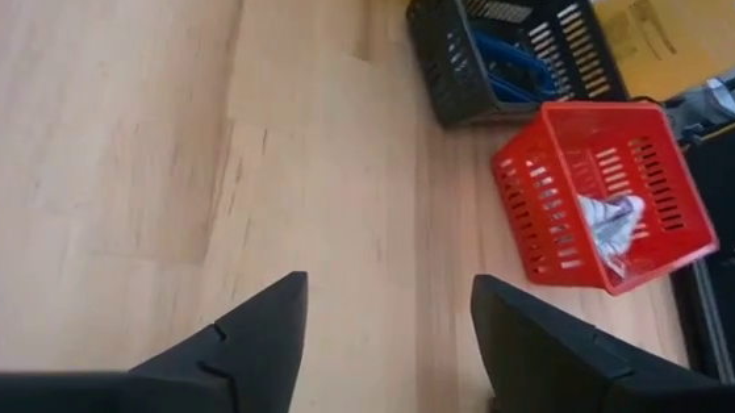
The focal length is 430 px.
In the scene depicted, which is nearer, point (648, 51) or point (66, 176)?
point (66, 176)

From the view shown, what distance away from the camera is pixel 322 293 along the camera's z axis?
197 millimetres

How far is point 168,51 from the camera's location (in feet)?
0.637

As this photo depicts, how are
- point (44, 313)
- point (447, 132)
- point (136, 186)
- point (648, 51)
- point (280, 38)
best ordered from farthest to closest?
point (648, 51)
point (447, 132)
point (280, 38)
point (136, 186)
point (44, 313)

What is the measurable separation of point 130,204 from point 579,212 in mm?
220

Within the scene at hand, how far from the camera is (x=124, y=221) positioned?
163 mm

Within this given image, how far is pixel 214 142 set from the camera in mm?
192

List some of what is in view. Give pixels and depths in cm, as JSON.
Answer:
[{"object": "red basket", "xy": [605, 207], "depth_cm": 29.4}, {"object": "black basket", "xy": [512, 49], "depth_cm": 31.2}]

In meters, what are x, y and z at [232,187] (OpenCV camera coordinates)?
(-0.061, -0.008, 0.190)

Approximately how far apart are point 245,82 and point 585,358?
0.193 meters

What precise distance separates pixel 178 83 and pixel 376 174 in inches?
4.23

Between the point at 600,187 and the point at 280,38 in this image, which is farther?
the point at 600,187

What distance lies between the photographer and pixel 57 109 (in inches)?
6.41

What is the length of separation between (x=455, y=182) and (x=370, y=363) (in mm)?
123

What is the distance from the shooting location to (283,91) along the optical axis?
0.220 m

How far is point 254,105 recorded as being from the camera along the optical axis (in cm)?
20.8

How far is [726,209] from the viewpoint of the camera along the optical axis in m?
1.258

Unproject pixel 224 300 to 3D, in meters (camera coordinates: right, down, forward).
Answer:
(-0.059, 0.039, 0.173)
